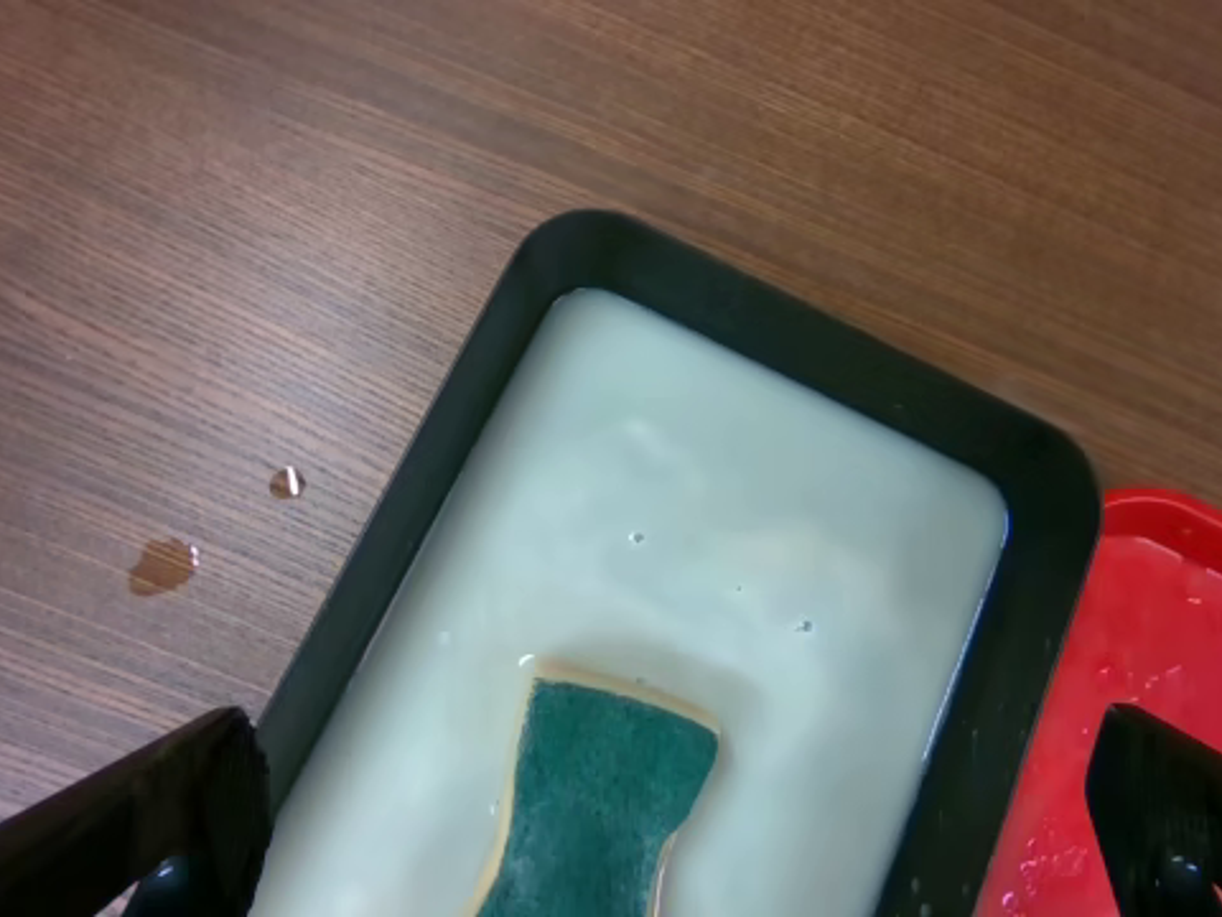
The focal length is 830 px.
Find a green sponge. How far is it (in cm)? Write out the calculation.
Location: (617, 747)
Edges: (513, 789), (673, 831)
Apparent size = sqrt((673 - 513)^2 + (831 - 789)^2) = 165 px
Physical size: about 4.9 cm
Distance = focal length * physical size / apparent size = 830 * 4.9 / 165 = 24.6 cm
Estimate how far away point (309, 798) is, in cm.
23.4
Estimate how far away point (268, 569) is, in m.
0.247
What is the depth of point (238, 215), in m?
0.268
